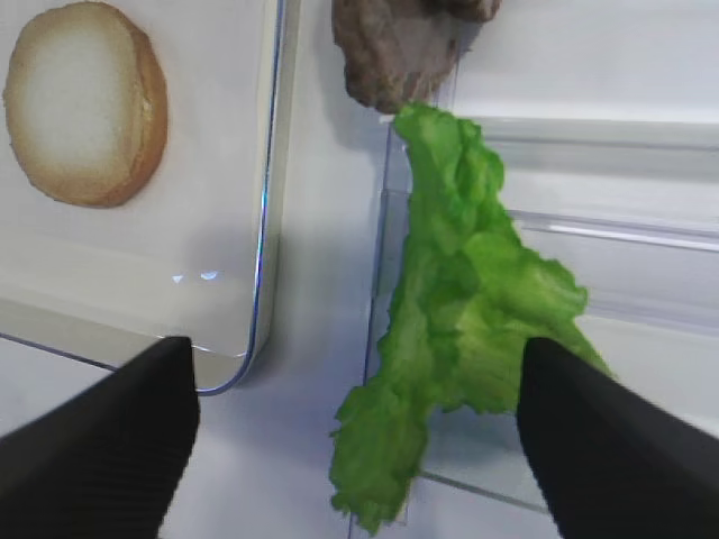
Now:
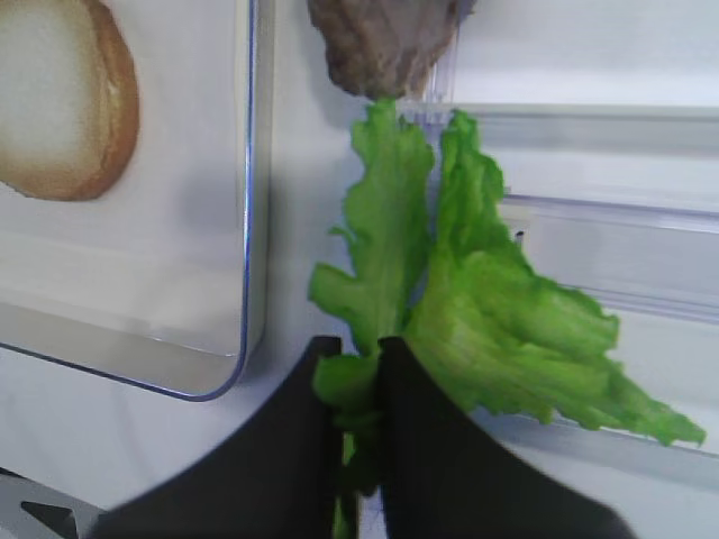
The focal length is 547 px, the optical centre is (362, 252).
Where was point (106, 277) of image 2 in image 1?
[122, 280]
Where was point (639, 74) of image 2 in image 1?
[615, 106]
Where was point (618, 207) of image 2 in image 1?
[596, 222]
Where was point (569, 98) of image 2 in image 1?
[554, 125]
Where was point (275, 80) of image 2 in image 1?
[294, 103]
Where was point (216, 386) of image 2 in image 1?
[221, 381]
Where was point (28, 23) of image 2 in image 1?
[74, 43]
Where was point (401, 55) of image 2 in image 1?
[408, 74]
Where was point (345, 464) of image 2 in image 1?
moved
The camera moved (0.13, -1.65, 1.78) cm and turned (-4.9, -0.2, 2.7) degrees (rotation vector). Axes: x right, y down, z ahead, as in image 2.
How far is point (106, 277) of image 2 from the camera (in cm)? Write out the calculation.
Same point in image 1: (122, 280)
Lens distortion: small
With the camera's turn undone = (122, 280) rotated by (4.9, 0.2, -2.7) degrees = (125, 244)
Shift in y = 244 − 277 = -33 px
Pixels from centre = 244 − 252 = -8 px
Depth = (focal length × move down − pixels from centre × move ahead) / shift = (547 × (-1.65) − (-8) × 1.78) / (-33) = (-902.55 − (-14.24)) / (-33) = -888.31 / (-33) = 26.9 cm
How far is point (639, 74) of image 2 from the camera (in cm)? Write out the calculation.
Same point in image 1: (615, 106)
Lens distortion: small
With the camera's turn undone = (615, 106) rotated by (4.9, 0.2, -2.7) degrees = (616, 42)
Shift in y = 42 − 74 = -32 px
Pixels from centre = 42 − 252 = -210 px
Depth = (focal length × move down − pixels from centre × move ahead) / shift = (547 × (-1.65) − (-210) × 1.78) / (-32) = (-902.55 − (-373.8)) / (-32) = -528.75 / (-32) = 16.5 cm
